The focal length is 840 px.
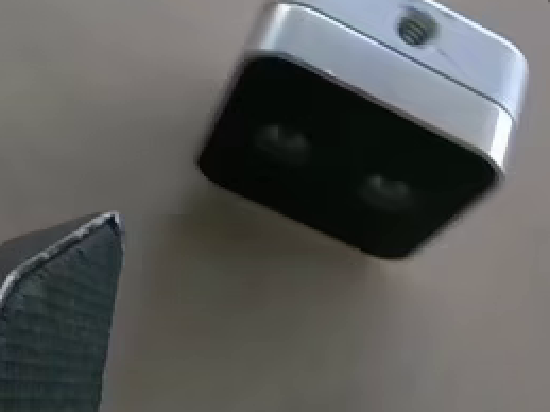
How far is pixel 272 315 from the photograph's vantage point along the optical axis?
139mm

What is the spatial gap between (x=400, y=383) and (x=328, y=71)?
54 mm

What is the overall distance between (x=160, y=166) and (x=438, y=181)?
0.047 metres

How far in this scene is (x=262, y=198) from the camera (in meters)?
0.148

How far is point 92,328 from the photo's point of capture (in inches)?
3.68

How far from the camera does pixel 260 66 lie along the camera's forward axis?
124 millimetres

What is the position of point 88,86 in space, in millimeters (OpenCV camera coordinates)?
(-32, -21, 145)

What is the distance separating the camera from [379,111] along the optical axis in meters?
0.127

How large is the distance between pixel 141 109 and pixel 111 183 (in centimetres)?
1.6

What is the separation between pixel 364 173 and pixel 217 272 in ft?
0.095

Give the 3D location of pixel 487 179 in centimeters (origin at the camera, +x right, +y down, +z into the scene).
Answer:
(3.4, -0.4, 13.2)

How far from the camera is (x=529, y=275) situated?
155 millimetres

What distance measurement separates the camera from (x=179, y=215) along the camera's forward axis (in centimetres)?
14.1

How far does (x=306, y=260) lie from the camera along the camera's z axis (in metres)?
0.147

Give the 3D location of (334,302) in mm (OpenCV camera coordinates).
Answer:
(10, 16, 144)

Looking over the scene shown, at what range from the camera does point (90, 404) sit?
9.3cm
